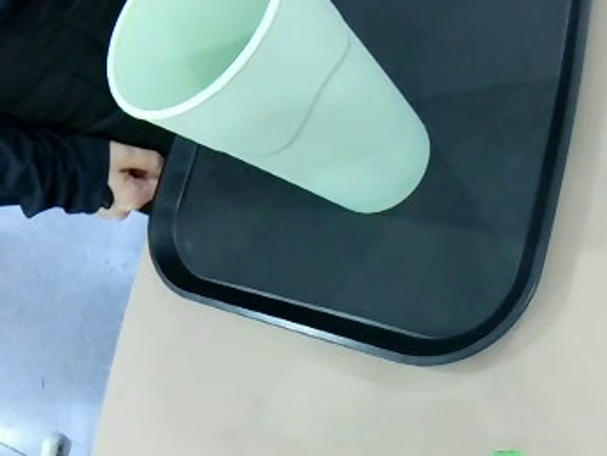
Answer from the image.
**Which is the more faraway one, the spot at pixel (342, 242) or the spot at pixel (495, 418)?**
Looks like the spot at pixel (342, 242).

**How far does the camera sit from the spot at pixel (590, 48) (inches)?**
The camera is 12.0 inches from the spot at pixel (590, 48).

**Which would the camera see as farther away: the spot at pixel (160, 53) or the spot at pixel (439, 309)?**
The spot at pixel (439, 309) is more distant.

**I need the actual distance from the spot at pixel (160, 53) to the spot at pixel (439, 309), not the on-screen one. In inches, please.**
Looks like 7.1 inches.

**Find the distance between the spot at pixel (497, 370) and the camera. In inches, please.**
It's about 11.3 inches away.

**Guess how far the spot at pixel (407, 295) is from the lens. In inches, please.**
About 12.6 inches from the camera.

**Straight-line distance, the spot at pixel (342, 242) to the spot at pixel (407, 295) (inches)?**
The distance is about 2.0 inches.

